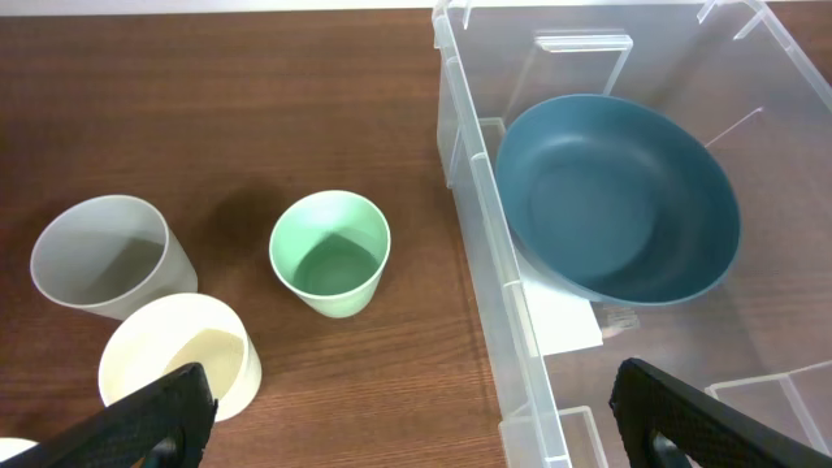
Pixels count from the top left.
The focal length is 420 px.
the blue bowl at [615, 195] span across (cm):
20
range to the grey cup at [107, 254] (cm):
30
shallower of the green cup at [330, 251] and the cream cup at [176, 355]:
cream cup
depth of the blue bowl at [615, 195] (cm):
41
